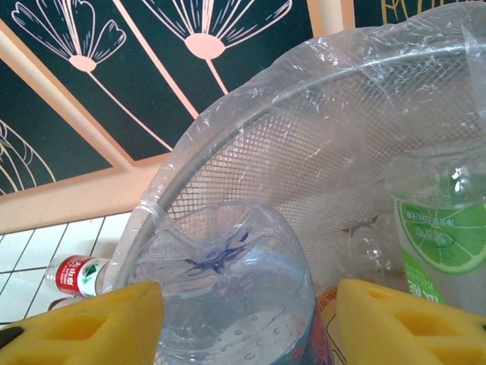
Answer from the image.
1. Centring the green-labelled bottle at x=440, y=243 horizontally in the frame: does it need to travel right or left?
left
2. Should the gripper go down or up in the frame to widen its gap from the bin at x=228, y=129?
down
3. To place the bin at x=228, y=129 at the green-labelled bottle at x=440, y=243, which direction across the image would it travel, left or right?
right
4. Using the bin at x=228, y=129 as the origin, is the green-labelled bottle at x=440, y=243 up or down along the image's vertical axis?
down
